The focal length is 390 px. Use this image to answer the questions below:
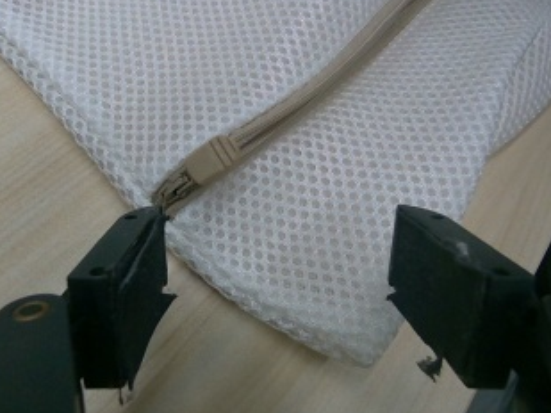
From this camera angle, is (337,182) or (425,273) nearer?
(425,273)

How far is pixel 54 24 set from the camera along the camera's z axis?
5.83 inches

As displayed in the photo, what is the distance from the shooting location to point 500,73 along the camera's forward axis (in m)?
0.17

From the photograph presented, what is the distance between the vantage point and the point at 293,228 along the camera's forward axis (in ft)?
0.42

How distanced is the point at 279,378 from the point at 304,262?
3.6cm

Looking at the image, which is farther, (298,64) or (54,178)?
(298,64)

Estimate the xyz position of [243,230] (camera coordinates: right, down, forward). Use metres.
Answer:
(-0.011, 0.008, 0.128)

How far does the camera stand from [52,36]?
0.477 feet

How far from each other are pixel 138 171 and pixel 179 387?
0.07 meters

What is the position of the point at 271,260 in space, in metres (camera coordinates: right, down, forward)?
(-0.001, 0.017, 0.125)

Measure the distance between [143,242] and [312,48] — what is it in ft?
0.38

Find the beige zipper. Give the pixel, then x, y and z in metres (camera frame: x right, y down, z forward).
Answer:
(316, 86), at (0.015, -0.046, 0.150)

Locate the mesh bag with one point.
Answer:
(368, 132)

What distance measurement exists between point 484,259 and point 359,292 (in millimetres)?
58

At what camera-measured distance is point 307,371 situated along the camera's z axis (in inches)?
4.60

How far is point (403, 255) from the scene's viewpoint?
3.46 inches

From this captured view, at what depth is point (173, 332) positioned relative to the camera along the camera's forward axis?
11.3 centimetres

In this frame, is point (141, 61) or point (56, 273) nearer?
point (56, 273)

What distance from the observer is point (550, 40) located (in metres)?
0.19
